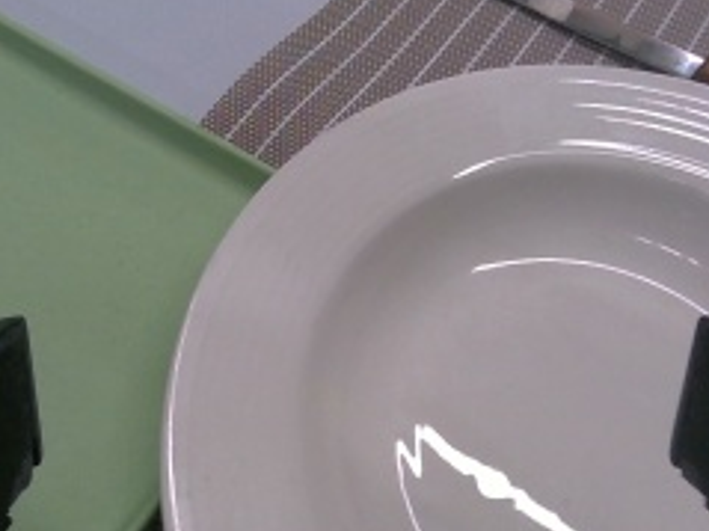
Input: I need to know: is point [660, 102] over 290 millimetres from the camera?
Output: No.
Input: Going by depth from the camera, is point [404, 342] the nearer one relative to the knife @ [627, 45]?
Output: Yes.
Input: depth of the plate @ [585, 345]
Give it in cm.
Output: 18.6
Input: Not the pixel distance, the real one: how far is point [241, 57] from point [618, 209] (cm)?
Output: 14.2
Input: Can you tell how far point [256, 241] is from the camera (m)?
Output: 0.166
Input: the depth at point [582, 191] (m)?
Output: 0.195
